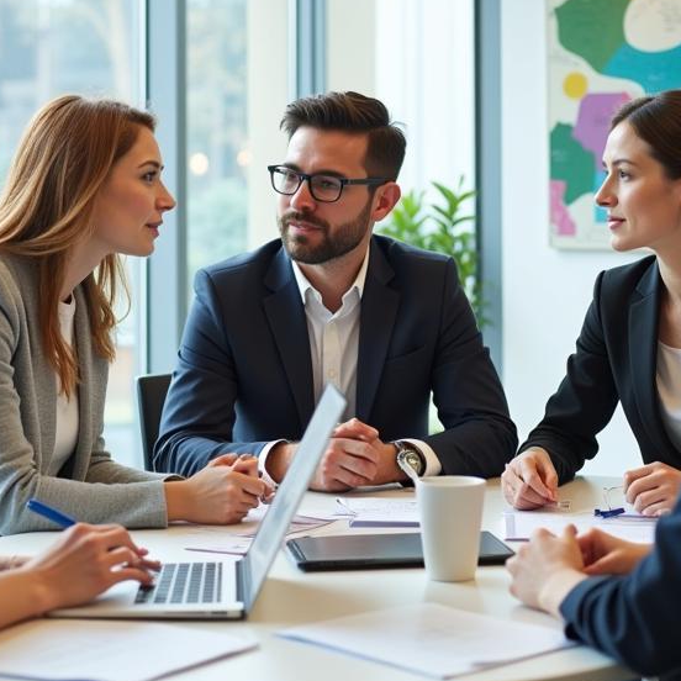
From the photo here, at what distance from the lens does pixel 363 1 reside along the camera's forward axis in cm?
642

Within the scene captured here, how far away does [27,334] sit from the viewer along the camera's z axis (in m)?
2.61

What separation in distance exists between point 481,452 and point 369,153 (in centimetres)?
66

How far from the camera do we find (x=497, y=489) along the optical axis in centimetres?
283

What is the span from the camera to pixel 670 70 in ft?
18.2

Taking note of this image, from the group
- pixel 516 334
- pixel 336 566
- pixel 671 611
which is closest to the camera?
pixel 671 611

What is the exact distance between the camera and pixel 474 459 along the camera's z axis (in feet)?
9.79

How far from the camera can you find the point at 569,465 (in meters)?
2.89

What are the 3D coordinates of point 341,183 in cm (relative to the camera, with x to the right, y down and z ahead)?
(0, -30, 325)

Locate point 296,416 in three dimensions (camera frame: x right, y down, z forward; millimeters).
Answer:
(-82, 141, 3138)

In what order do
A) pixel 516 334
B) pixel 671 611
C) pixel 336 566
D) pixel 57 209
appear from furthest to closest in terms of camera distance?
pixel 516 334 → pixel 57 209 → pixel 336 566 → pixel 671 611

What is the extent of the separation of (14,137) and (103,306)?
2862 mm

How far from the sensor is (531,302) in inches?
232

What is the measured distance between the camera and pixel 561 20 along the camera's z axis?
5.75 meters

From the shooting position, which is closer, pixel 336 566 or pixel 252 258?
pixel 336 566

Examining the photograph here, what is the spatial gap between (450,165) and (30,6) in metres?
1.64

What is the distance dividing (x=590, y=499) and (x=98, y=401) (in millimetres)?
816

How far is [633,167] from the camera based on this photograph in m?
2.96

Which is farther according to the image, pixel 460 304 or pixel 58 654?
pixel 460 304

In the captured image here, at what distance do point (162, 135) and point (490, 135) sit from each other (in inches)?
46.4

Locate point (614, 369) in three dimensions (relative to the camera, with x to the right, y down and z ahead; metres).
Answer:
(0.49, 0.05, 2.99)

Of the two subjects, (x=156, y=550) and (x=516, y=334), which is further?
(x=516, y=334)

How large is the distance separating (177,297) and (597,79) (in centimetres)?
164
